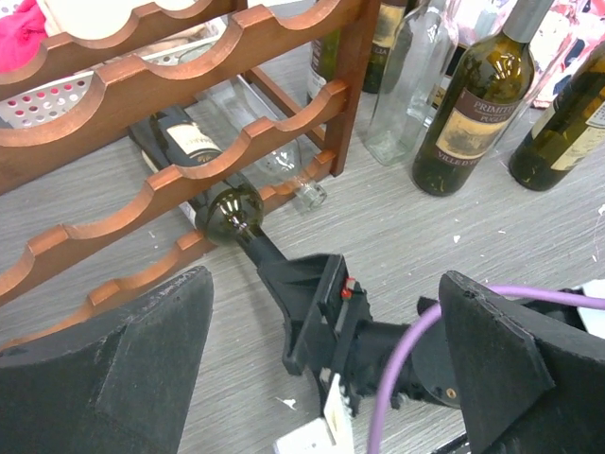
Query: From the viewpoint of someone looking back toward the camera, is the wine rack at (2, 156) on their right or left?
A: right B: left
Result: A: right
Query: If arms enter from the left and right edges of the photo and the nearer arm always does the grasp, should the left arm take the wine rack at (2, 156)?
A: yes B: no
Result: A: yes
